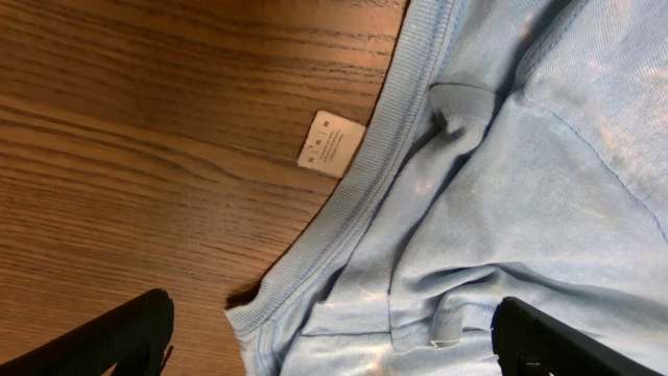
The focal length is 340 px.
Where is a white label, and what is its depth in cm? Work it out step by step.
Position in the image: (335, 137)
Endpoints: (321, 172), (342, 118)
Apparent span = √((342 − 321)² + (172 − 118)²) = 58 px
Actual span ≈ 2.6 cm
Depth = focal length × actual span / apparent span = 340 × 2.6 / 58 = 15.2 cm
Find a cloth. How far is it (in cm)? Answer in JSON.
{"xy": [497, 203], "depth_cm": 16.6}
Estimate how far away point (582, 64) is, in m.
0.14
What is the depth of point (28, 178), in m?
0.15
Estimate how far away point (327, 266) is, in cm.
18.1
